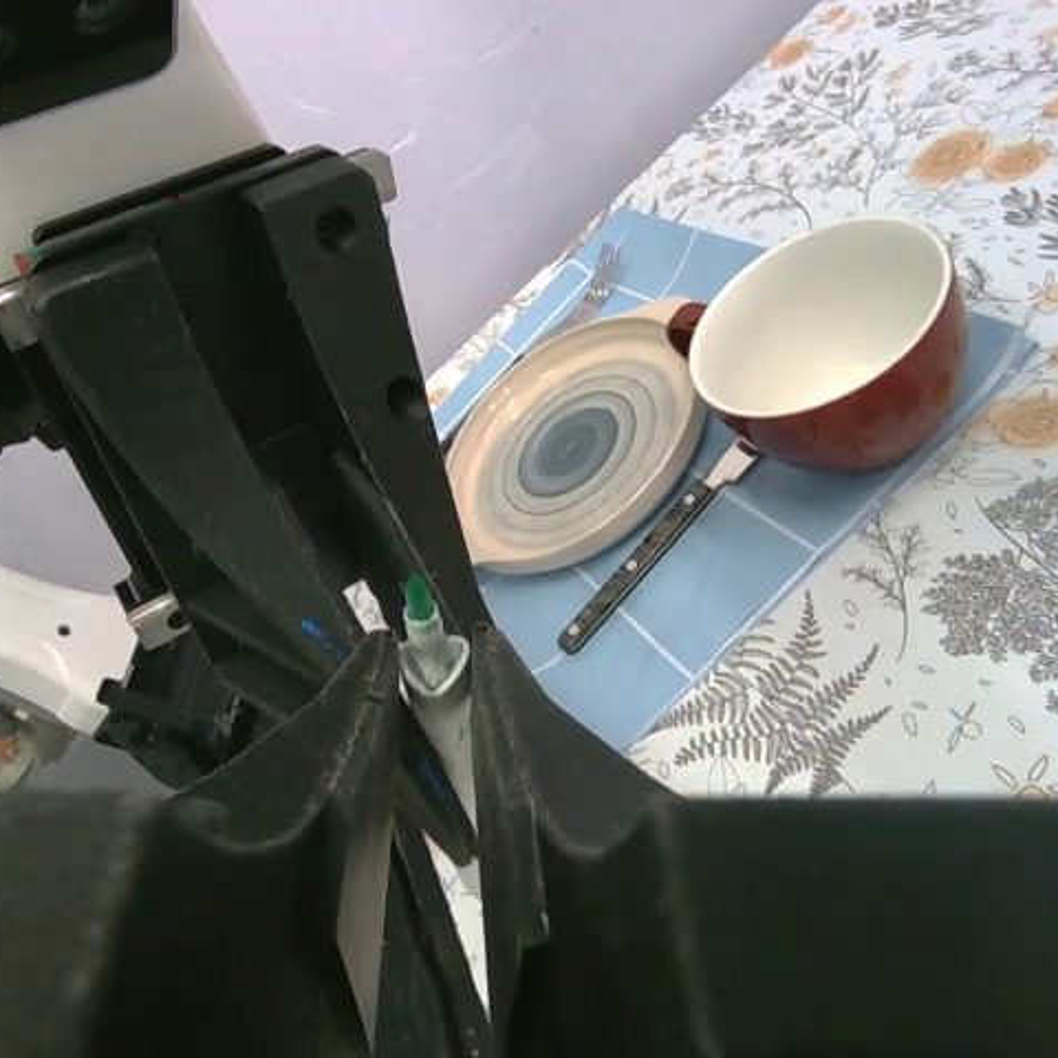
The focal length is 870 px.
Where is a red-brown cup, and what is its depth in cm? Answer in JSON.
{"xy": [827, 353], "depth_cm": 41.8}
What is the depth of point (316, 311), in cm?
15.3
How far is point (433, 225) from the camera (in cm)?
70.3
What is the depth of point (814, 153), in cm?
56.3
